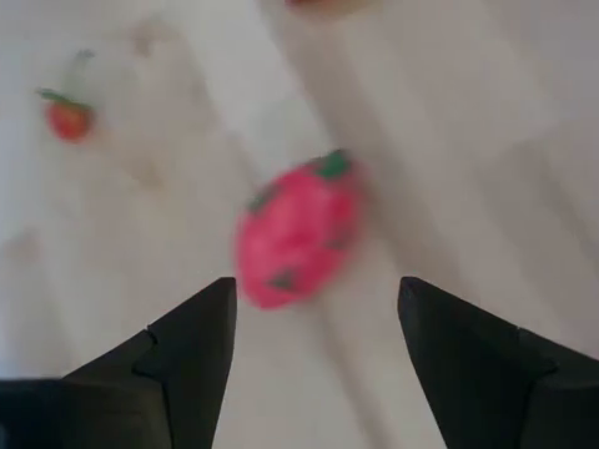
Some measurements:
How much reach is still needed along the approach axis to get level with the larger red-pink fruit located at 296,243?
47 millimetres
